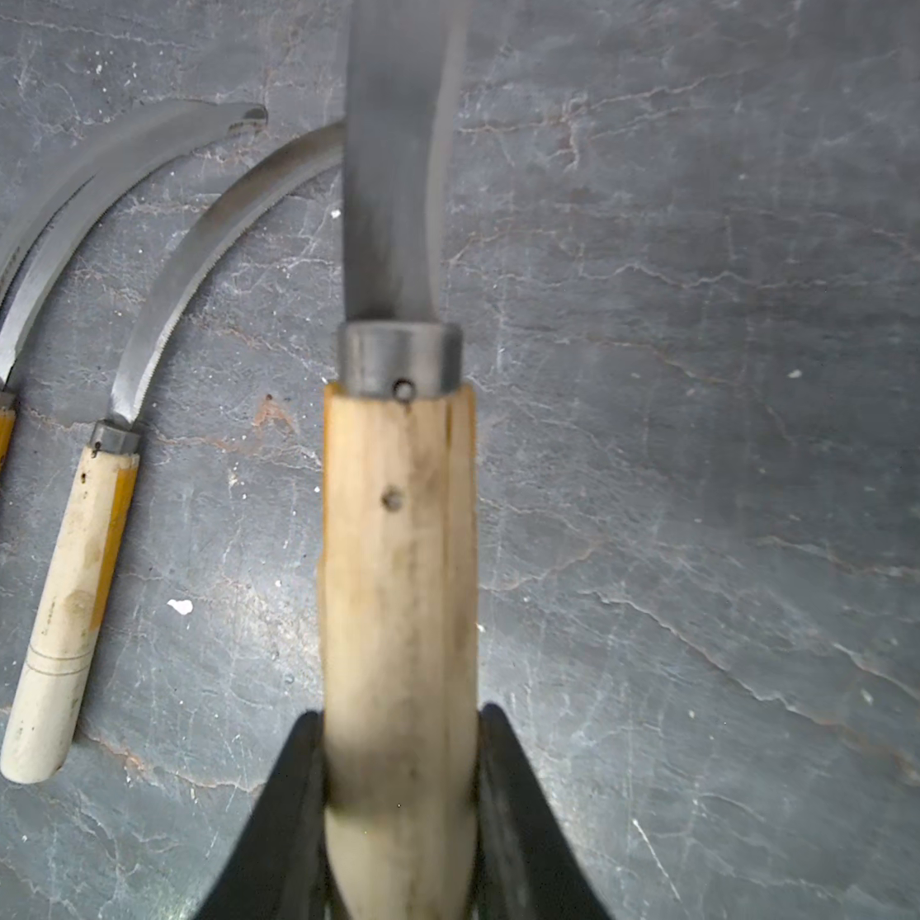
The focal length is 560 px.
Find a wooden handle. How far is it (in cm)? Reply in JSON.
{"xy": [399, 571], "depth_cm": 6.8}
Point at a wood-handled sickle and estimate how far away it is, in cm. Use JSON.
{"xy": [53, 677], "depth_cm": 21.6}
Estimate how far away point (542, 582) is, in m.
0.184
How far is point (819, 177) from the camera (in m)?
0.162
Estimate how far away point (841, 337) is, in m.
0.160
